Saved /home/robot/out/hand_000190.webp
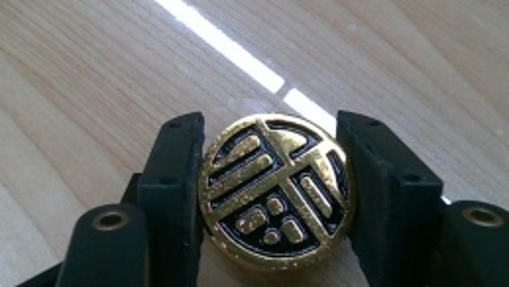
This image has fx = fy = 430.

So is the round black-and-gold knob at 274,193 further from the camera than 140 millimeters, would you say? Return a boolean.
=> false
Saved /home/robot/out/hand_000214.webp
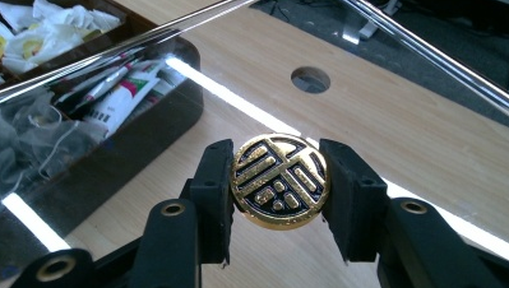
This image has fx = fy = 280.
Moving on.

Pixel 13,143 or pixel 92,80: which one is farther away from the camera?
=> pixel 92,80
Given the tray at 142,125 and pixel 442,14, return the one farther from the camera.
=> pixel 442,14
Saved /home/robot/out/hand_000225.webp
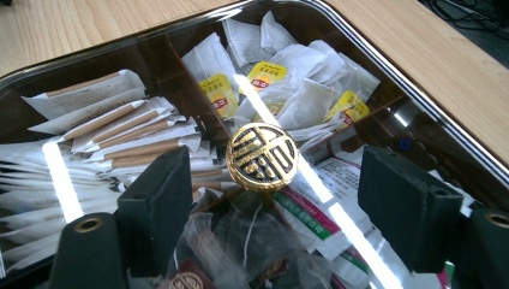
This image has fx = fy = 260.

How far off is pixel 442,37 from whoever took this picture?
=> approximately 300 millimeters
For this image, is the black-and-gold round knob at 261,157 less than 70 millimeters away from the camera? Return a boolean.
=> false
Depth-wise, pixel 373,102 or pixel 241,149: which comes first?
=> pixel 241,149
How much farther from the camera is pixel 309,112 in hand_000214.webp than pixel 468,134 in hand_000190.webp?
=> 189 millimeters
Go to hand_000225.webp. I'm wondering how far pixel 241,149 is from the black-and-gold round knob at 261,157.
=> approximately 10 millimeters
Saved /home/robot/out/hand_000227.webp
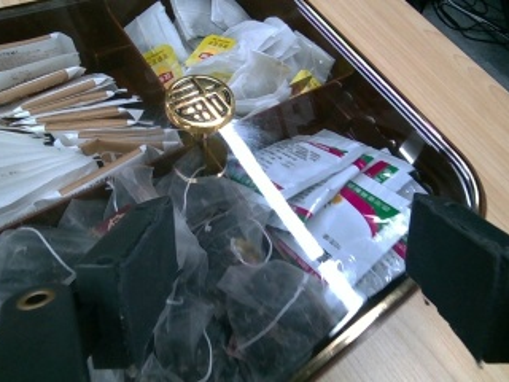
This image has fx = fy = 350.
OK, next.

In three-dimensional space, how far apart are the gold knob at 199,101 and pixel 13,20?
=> approximately 134 millimeters
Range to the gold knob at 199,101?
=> approximately 163 millimeters
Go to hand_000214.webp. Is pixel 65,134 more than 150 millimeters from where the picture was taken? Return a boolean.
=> true
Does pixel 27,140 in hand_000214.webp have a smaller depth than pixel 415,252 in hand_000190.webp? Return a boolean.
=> false
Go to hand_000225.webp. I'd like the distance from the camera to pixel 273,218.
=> approximately 133 millimeters
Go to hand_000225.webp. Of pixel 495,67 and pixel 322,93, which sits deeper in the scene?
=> pixel 495,67
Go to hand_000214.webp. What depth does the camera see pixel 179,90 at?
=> approximately 241 millimeters
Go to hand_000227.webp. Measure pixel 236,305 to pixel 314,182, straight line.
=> approximately 80 millimeters
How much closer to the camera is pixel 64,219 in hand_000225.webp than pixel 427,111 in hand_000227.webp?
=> 181 millimeters
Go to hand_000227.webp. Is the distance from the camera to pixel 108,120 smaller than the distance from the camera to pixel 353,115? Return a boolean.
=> true
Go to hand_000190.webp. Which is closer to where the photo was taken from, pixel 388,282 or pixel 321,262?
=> pixel 388,282
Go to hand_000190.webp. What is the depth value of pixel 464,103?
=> approximately 130 millimeters
